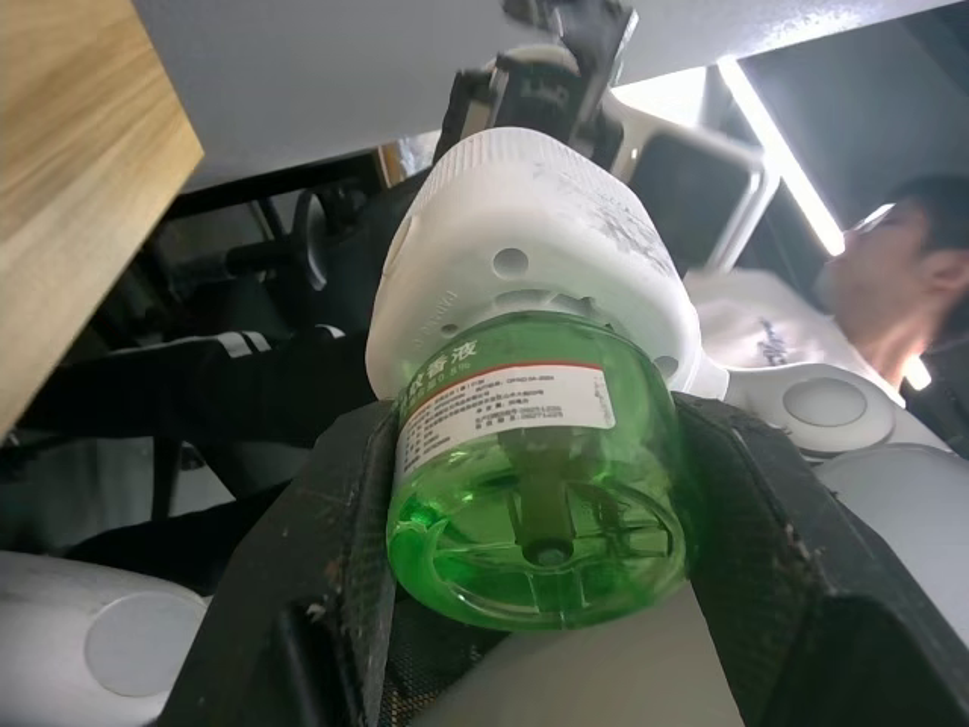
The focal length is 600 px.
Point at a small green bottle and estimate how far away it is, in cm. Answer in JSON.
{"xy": [547, 508], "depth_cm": 7.0}
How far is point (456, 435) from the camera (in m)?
0.072
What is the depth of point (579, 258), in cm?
8.9
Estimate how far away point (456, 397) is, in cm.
7.7
